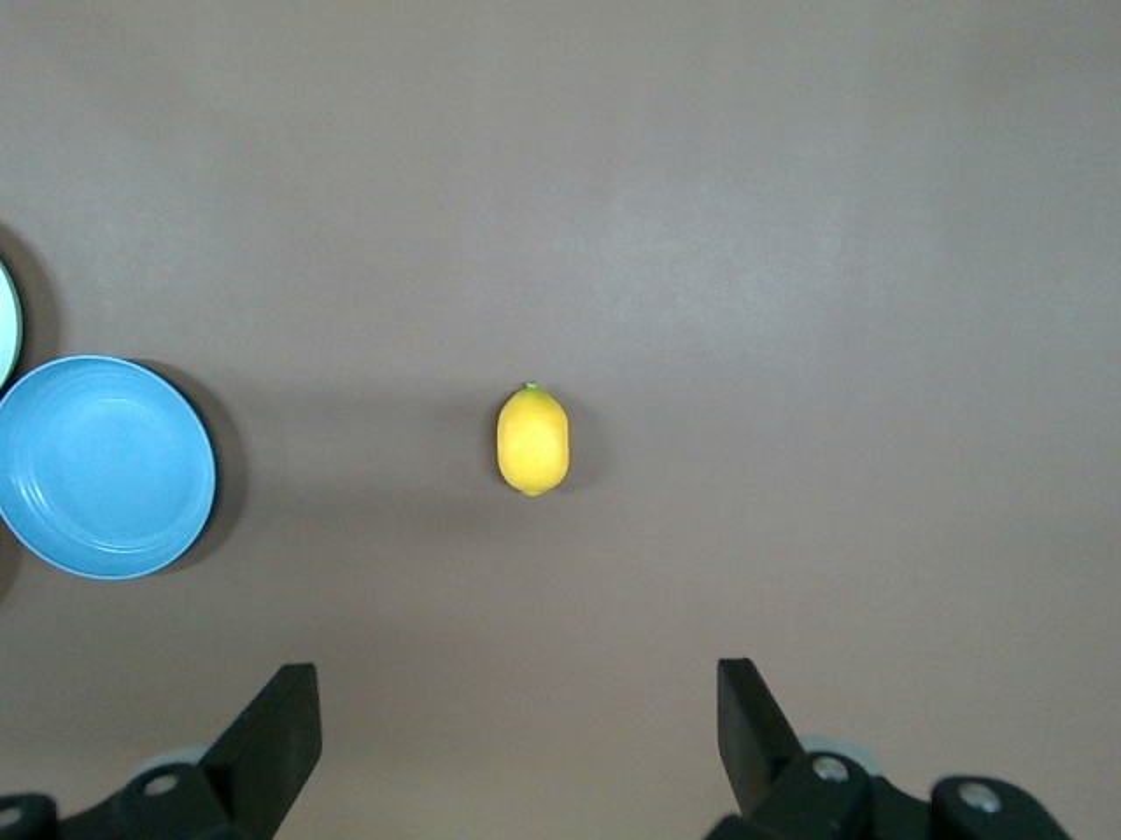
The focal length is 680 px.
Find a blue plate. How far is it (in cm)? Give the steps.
Location: (107, 455)
Endpoints: (107, 357), (107, 578)
Apparent size = 578 - 357 = 221 px
True size ≈ 19.5 cm
Distance = focal length * true size / apparent size = 680 * 19.5 / 221 = 60.0 cm
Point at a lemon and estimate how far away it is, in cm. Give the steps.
Location: (531, 419)
Endpoints: (533, 384), (533, 496)
Apparent size = 496 - 384 = 112 px
True size ≈ 9.0 cm
Distance = focal length * true size / apparent size = 680 * 9.0 / 112 = 54.6 cm
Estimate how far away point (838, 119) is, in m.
0.552
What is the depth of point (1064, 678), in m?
0.613
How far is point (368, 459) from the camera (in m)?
0.598
